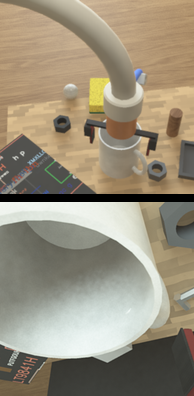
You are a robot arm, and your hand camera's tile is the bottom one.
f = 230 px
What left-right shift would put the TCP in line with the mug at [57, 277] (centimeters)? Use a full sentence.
The TCP must translate sideways to align with the mug at [57, 277], by 1.9 centimeters to the left.

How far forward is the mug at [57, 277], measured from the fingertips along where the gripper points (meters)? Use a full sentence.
The gripper's remaining advance to be level with the mug at [57, 277] is 0.060 meters.

